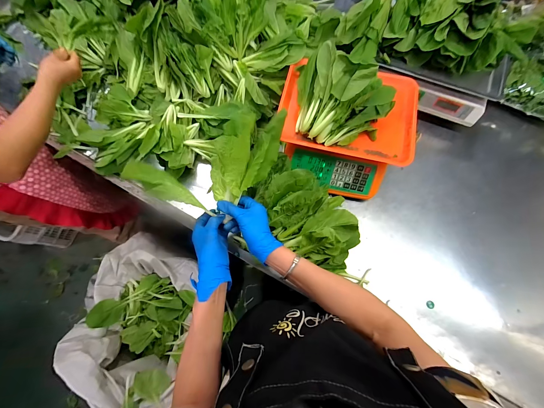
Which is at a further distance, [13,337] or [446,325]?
[13,337]

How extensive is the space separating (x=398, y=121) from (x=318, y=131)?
20.3 cm

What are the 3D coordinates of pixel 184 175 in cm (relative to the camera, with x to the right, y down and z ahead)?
(-22.8, -7.3, 61.7)

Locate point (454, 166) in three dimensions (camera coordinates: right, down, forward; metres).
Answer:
(0.490, -0.100, 0.639)

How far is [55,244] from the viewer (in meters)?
1.331

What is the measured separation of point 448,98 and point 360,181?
31.6 centimetres

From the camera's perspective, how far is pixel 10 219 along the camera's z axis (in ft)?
2.248

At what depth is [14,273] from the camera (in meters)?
1.365

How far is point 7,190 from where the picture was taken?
602 mm

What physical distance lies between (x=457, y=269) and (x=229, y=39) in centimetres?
77.2

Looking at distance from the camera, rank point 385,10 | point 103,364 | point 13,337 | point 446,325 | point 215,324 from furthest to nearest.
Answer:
point 13,337 → point 103,364 → point 385,10 → point 446,325 → point 215,324

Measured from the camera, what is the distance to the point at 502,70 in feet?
1.934

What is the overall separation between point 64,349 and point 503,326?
3.535ft

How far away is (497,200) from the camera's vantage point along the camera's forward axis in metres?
0.605

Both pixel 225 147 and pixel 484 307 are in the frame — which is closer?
pixel 225 147

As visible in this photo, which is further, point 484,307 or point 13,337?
point 13,337

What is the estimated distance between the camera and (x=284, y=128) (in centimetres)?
52.9

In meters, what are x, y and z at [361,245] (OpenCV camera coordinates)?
(0.211, 0.099, 0.563)

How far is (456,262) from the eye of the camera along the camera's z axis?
556mm

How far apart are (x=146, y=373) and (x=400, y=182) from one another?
0.826 meters

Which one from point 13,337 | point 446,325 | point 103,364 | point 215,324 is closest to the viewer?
point 215,324

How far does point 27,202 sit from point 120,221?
1.090 ft

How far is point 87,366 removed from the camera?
25.31 inches
